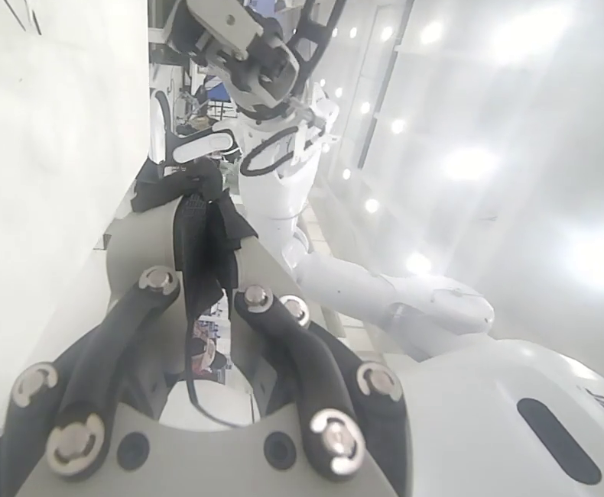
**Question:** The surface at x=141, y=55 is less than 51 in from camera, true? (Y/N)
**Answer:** Y

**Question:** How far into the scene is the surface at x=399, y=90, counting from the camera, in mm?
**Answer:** 5818 mm

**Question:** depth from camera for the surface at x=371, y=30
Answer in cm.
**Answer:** 605.9 cm

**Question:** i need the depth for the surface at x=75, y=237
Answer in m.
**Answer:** 0.336 m

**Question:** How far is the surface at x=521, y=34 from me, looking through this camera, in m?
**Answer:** 4.471 m

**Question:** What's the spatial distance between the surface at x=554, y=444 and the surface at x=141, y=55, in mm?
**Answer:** 725 mm

